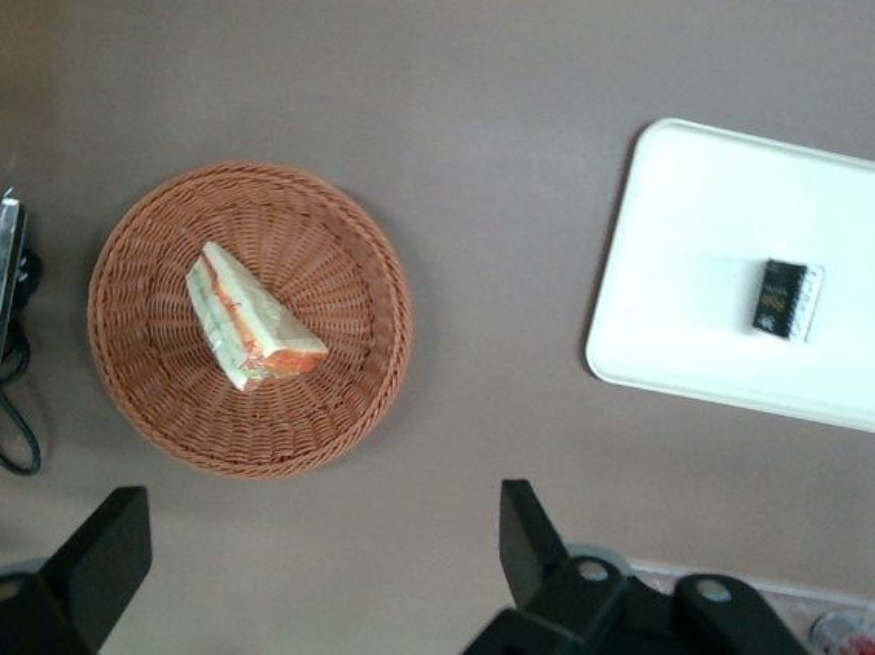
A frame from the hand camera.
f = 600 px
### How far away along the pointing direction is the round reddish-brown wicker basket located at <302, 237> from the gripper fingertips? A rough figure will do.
0.42 m

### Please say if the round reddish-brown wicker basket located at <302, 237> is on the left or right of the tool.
Left

